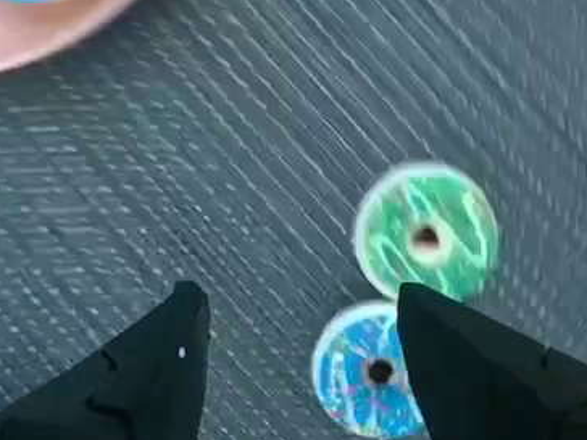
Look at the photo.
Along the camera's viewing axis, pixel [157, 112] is 18.9 cm out.
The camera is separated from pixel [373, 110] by 19.1 cm.
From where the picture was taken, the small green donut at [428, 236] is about 17.7 cm away.
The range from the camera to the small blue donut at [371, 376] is 18.0 cm.
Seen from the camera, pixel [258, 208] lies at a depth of 19.2 cm.
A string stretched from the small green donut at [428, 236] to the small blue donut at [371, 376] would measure 5.1 cm.
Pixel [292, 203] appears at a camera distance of 19.2 cm.
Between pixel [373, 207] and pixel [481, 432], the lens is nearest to pixel [481, 432].
